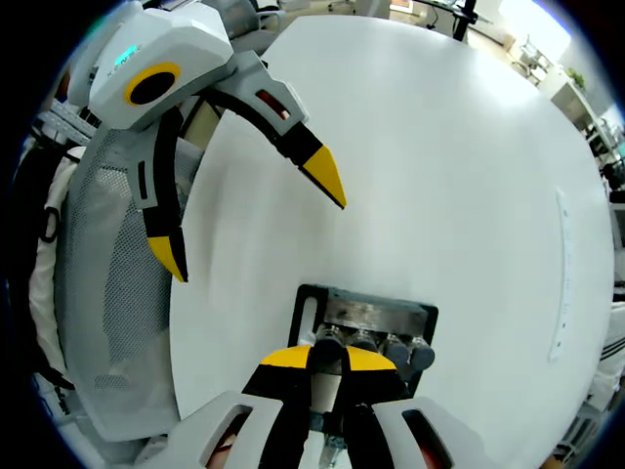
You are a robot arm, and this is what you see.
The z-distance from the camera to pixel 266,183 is 8.2 inches.
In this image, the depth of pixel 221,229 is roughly 8.1 inches.
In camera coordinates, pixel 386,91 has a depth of 8.5 inches.
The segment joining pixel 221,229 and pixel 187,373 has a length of 7.7 inches.
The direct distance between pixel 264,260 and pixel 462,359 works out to 9.7 inches.
